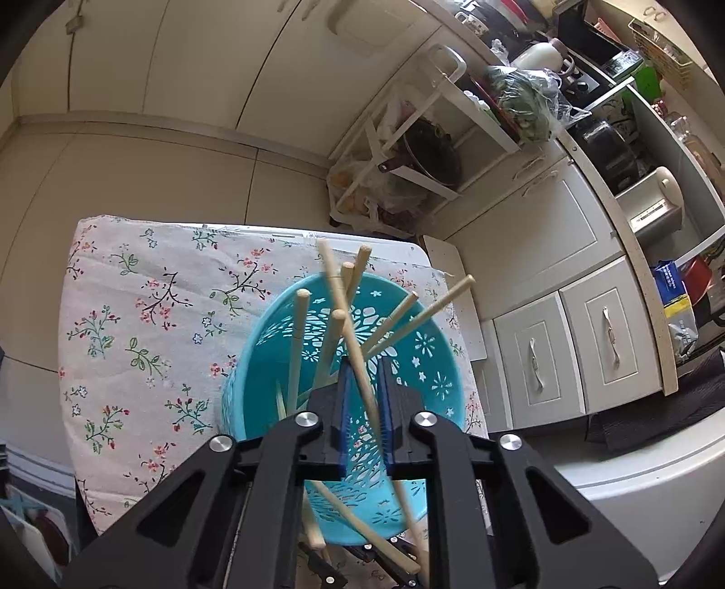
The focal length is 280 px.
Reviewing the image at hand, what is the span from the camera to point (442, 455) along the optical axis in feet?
0.200

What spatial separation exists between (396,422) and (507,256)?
2.575 feet

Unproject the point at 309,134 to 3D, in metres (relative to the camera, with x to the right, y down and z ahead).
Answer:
(-0.177, -0.558, 0.850)

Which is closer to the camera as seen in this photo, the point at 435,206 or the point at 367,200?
the point at 367,200

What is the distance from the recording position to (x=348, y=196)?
85.0 centimetres

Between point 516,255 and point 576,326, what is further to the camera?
point 516,255

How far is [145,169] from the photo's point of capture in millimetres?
609

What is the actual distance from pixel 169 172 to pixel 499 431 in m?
1.261

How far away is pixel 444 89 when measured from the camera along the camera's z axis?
495mm

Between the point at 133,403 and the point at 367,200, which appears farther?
the point at 367,200

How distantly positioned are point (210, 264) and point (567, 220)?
0.779 m

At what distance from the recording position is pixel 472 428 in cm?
35.6

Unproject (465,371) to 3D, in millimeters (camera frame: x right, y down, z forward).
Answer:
(161, 118, 396)

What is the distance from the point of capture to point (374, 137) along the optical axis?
73.9 cm

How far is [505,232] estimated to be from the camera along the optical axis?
2.417 ft

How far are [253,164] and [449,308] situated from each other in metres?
0.832

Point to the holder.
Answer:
(421, 362)

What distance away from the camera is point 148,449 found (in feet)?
0.497
